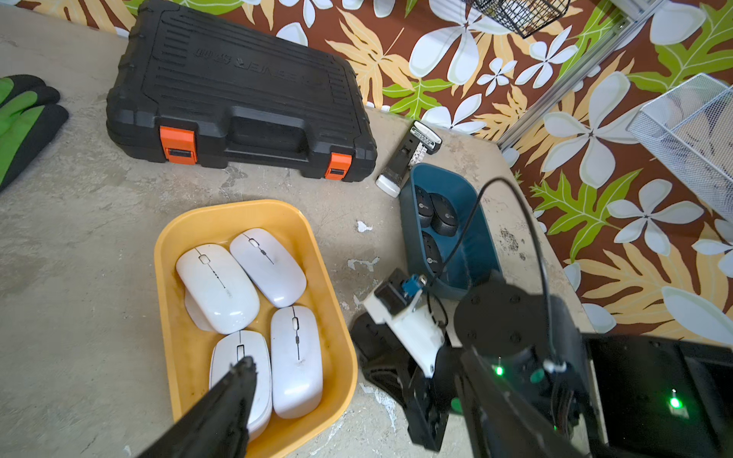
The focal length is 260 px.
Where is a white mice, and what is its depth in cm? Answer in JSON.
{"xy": [260, 255], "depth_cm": 33.1}
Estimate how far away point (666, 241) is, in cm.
54.2
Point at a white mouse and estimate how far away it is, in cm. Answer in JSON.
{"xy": [294, 328], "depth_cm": 30.8}
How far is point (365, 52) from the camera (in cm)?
57.2
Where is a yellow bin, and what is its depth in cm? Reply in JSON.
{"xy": [210, 224], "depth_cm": 31.1}
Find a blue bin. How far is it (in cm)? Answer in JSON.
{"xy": [474, 261], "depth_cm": 49.5}
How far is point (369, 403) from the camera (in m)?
0.326
